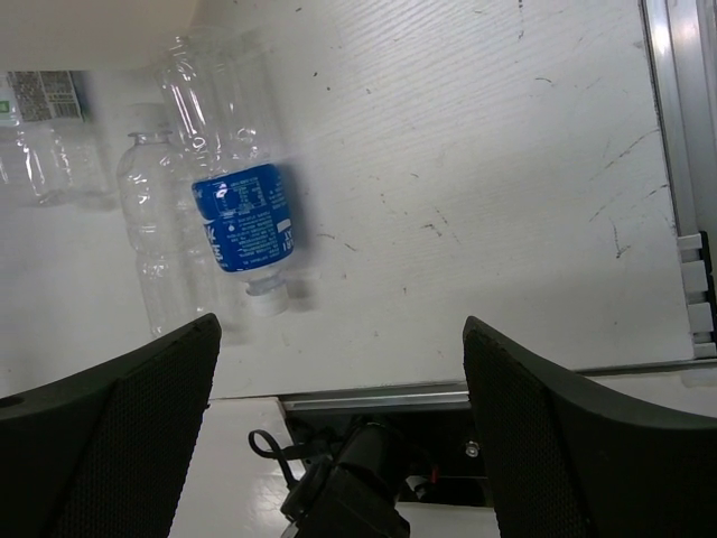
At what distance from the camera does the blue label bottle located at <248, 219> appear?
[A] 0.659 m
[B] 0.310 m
B
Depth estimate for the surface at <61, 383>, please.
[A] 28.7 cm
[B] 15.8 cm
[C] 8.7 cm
C
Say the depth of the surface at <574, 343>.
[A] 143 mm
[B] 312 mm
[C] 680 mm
B
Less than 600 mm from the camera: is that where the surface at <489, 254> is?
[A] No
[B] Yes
B
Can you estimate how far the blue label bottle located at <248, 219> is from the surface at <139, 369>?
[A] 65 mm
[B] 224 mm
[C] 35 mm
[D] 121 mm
B
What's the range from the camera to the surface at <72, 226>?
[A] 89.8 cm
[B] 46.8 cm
B
